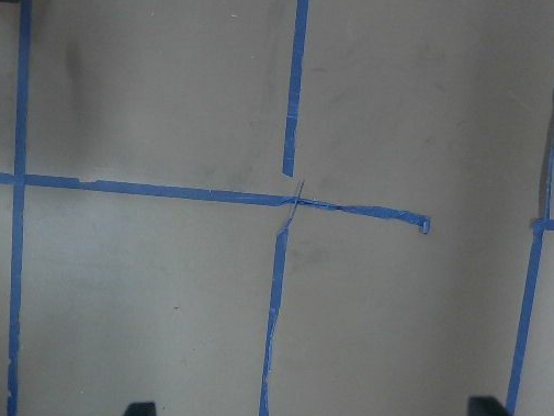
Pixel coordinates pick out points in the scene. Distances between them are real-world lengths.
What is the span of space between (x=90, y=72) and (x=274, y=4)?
0.174 metres

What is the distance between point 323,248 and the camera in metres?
0.470

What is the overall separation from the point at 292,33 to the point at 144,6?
0.432 ft

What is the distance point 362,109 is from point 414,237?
0.126 m

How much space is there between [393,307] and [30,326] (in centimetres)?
34.1

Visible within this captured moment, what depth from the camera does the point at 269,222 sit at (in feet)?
1.534

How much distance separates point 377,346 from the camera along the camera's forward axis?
1.567 ft

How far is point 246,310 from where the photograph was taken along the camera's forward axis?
0.473m

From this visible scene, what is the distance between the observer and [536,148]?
465mm

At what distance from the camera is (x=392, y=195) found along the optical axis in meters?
0.467

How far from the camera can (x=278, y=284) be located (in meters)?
0.472

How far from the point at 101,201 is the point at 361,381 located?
296 mm

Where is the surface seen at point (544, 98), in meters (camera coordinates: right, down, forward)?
(0.239, -0.098, 0.462)

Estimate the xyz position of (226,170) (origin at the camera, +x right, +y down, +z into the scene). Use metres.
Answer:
(-0.046, -0.034, 0.464)

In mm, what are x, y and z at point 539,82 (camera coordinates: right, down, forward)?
(233, -111, 461)

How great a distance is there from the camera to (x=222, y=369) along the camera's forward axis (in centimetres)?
47.7

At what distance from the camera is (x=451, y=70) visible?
459 mm

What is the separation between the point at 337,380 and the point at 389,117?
249mm
